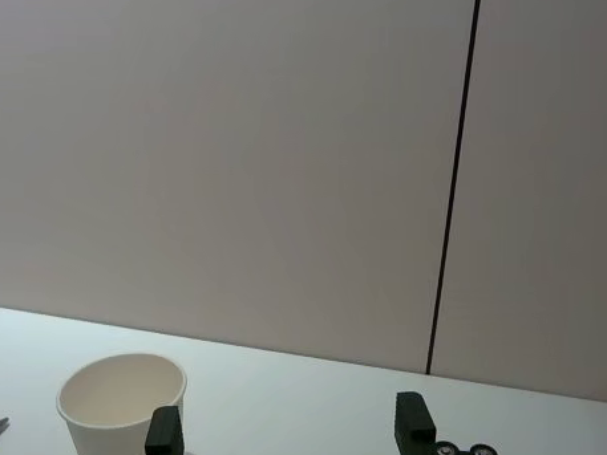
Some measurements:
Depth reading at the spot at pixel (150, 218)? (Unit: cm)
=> The camera is 58.4 centimetres from the spot at pixel (150, 218).
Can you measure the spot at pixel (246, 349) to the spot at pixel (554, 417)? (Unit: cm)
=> Roughly 33.1 centimetres in a straight line.
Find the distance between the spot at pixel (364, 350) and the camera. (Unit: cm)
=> About 57.6 centimetres from the camera.
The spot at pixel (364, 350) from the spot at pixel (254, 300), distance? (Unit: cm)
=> 13.5 centimetres
